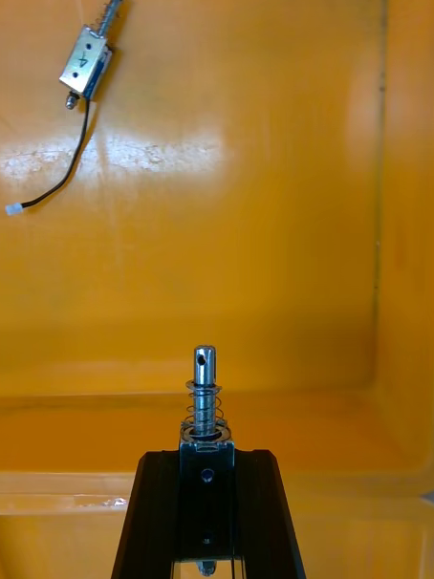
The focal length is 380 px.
What distance is the spot at column 335, row 230 from the camera at (meters)? Round it. Return JSON. Answer: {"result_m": 0.21}
Hey, which is nearer the camera, the spot at column 286, row 468 or the spot at column 66, row 541? Return JSON. Answer: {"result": "spot at column 286, row 468"}
Going by depth from the camera, is the spot at column 56, row 307 the nearer one relative to the spot at column 224, row 66? Return JSON. Answer: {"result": false}
Quick one: depth of the spot at column 38, row 18 (meters)? Round it. Return JSON. Answer: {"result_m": 0.19}
distance from the spot at column 66, row 541 to the spot at column 224, row 66 (meters)? Round it. Return JSON. Answer: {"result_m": 0.36}
Compute the depth of the spot at column 72, row 55 in camera coordinates. Answer in meters. Round it. Return JSON. Answer: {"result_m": 0.18}
